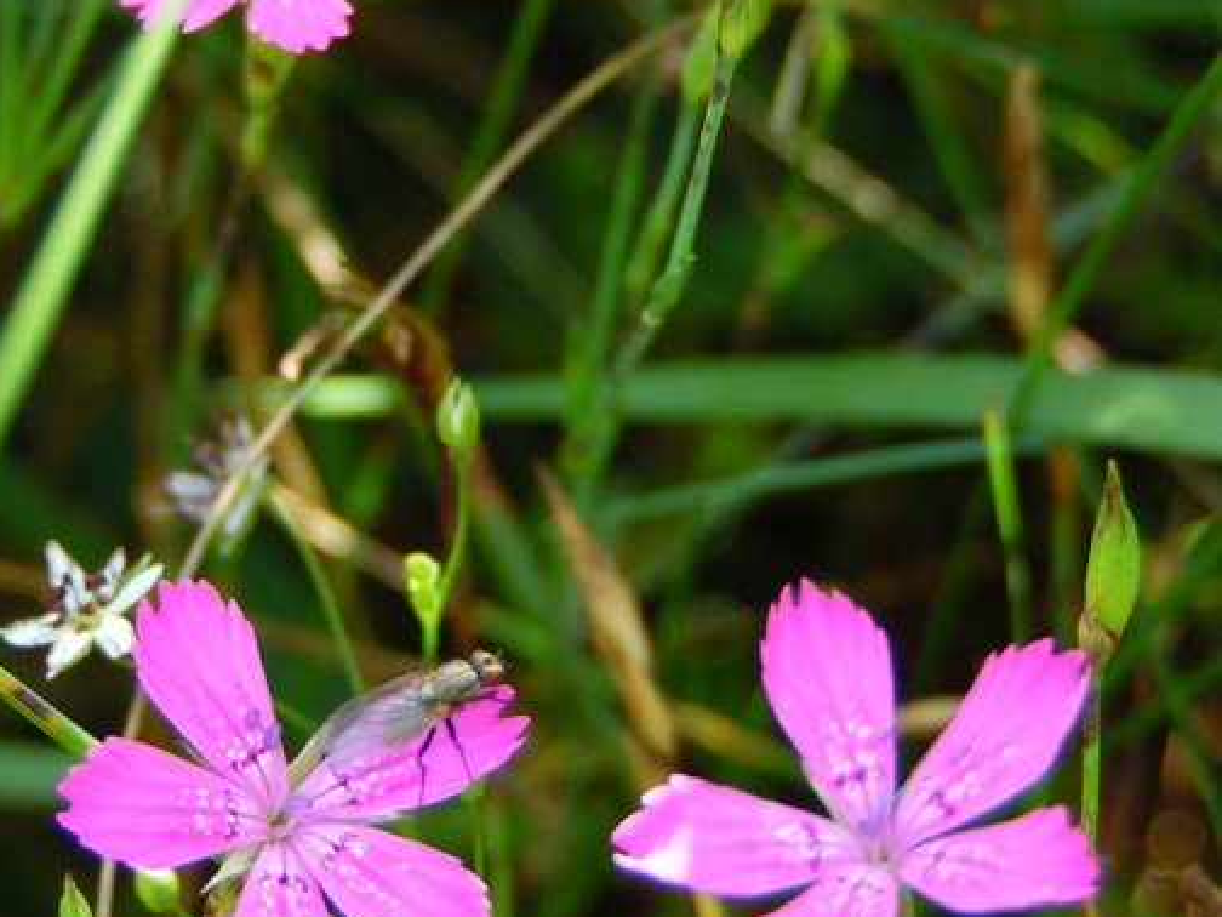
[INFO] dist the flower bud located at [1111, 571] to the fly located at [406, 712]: 3 centimetres
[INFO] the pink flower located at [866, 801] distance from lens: 14 centimetres
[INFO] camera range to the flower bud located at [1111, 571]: 14 centimetres
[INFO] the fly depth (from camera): 14 centimetres
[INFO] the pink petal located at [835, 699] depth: 14 centimetres
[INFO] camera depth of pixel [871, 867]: 14 centimetres
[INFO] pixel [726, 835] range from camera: 13 centimetres
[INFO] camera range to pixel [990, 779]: 14 centimetres
